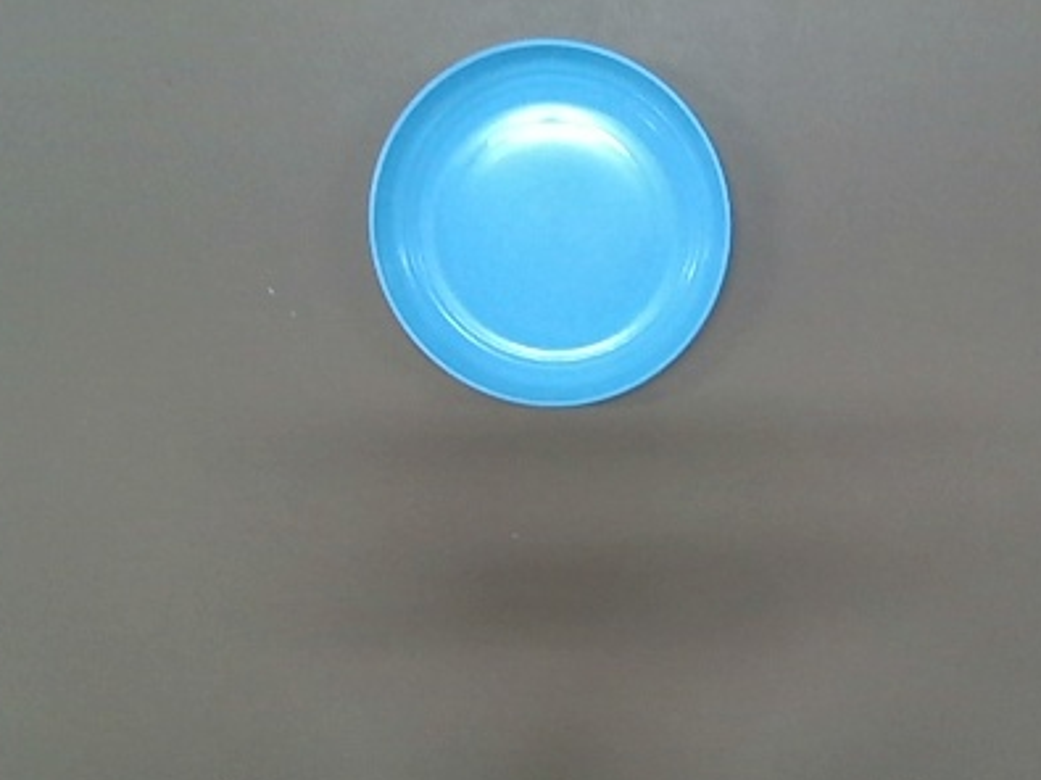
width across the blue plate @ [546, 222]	197 millimetres
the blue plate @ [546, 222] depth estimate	573 millimetres
